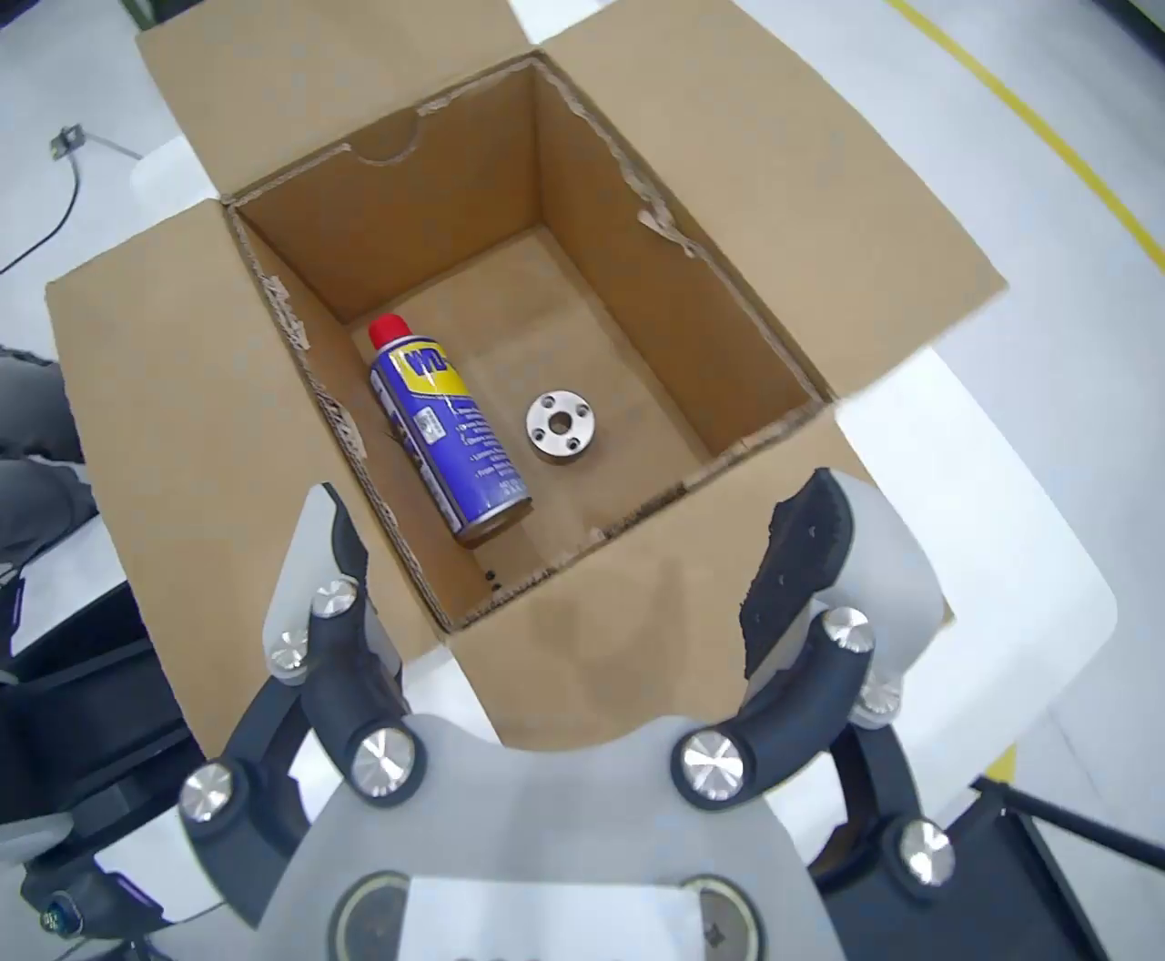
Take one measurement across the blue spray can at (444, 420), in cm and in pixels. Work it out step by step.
Actual size ≈ 6.3 cm
Endpoints: (403, 445), (476, 403)
Size in the image = √((476 − 403)² + (445 − 403)²) = 84 px
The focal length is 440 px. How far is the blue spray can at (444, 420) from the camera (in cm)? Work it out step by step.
Distance = focal length × actual size / size in the image = 440 × 6.3 / 84 = 33.0 cm
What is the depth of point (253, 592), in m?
0.20
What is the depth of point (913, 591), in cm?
7.3
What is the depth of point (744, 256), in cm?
24.3
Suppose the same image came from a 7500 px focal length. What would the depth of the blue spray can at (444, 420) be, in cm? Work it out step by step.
Distance = focal length × actual size / size in the image = 7500 × 6.3 / 84 = 562.5 cm
